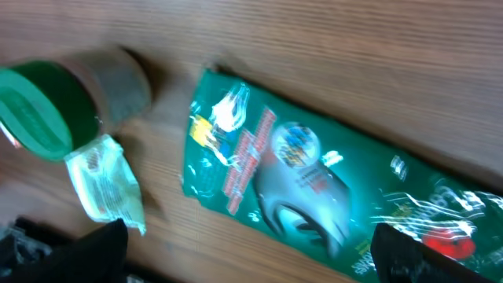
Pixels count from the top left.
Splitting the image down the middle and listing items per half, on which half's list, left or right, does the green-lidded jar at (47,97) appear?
Left.
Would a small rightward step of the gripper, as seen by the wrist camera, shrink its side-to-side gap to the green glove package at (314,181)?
Yes.
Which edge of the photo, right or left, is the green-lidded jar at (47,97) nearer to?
Left.
